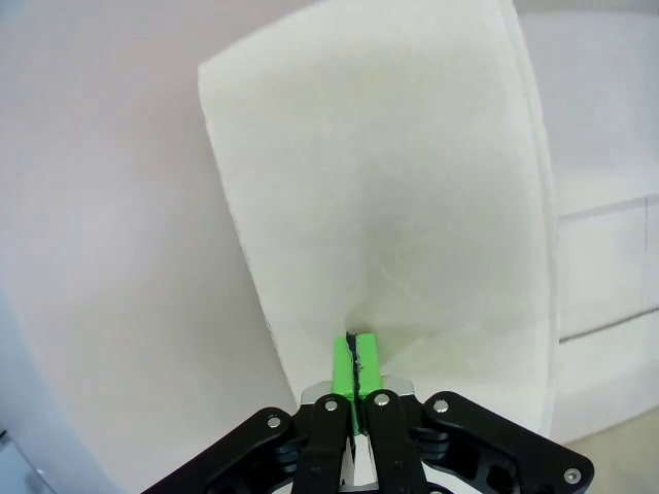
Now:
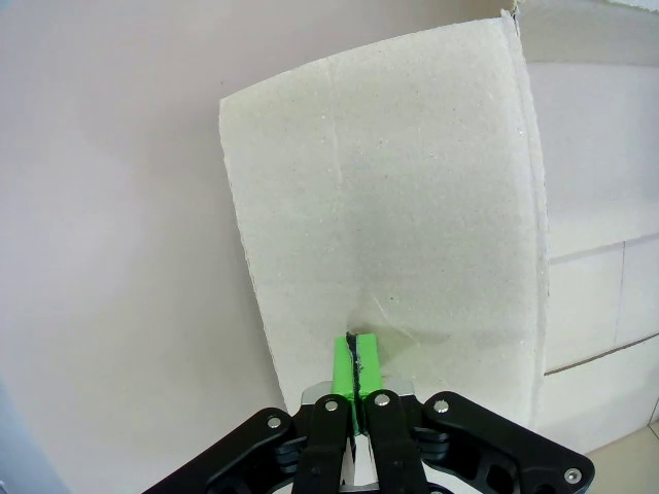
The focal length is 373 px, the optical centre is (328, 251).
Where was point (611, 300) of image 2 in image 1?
[634, 260]
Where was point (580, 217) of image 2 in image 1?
[597, 172]
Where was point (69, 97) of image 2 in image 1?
[81, 83]
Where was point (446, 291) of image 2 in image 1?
[447, 243]
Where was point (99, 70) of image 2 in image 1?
[107, 55]
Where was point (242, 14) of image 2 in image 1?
out of view
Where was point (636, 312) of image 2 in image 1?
out of view
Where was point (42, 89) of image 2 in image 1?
[55, 79]
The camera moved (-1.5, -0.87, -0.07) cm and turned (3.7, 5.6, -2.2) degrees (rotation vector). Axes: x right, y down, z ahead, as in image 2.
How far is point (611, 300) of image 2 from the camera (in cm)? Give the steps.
In image 1: (634, 260)
Lens distortion: too large to triangulate
Estimated depth: about 22.0 cm
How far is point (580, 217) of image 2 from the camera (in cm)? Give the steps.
In image 1: (597, 172)
Lens distortion: too large to triangulate
Estimated depth: about 20.6 cm
